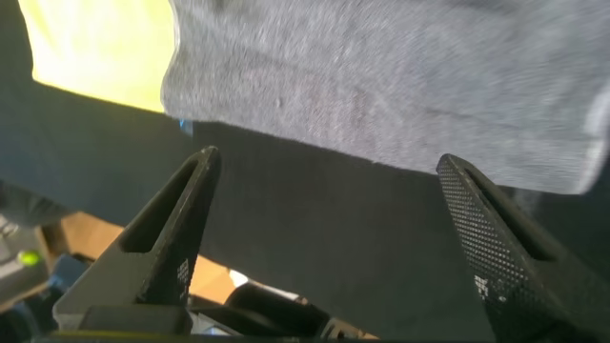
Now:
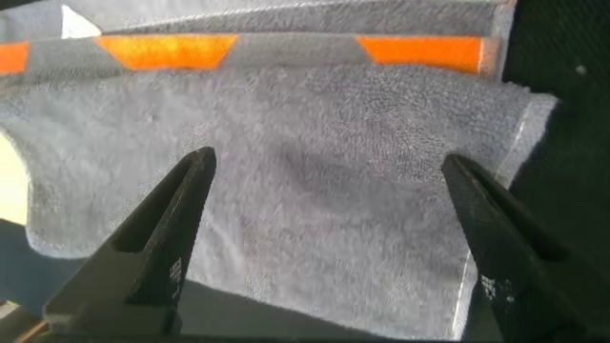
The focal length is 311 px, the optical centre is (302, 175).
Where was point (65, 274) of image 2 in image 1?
[147, 167]
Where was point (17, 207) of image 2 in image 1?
[129, 86]
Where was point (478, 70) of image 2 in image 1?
out of view
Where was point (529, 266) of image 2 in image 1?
on the gripper
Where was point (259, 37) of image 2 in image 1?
out of view
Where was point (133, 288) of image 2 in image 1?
on the gripper
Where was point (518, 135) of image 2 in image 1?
out of view
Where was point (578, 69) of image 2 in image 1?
out of view
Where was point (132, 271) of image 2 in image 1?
on the gripper
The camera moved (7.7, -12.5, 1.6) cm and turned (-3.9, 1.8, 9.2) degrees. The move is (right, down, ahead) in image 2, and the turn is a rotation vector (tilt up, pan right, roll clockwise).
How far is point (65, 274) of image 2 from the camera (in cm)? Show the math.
Same point in image 1: (147, 167)
Lens distortion: small
Without the rotation = (147, 167) rotated by (3.9, -1.8, -9.2) degrees = (133, 172)
Parallax in y = 172 - 274 = -102 px
Pixels from centre = 172 - 175 = -3 px
Depth = (focal length × move down - pixels from centre × move ahead) / parallax = (311 × (-12.5) - (-3) × 1.6) / (-102) = (-3887.5 - (-4.8)) / (-102) = -3882.7 / (-102) = 38.1 cm
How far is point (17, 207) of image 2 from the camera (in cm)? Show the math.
Same point in image 1: (129, 86)
Lens distortion: small
Without the rotation = (129, 86) rotated by (3.9, -1.8, -9.2) degrees = (98, 92)
Parallax in y = 92 - 207 = -115 px
Pixels from centre = 92 - 175 = -83 px
Depth = (focal length × move down - pixels from centre × move ahead) / parallax = (311 × (-12.5) - (-83) × 1.6) / (-115) = (-3887.5 - (-132.8)) / (-115) = -3754.7 / (-115) = 32.6 cm
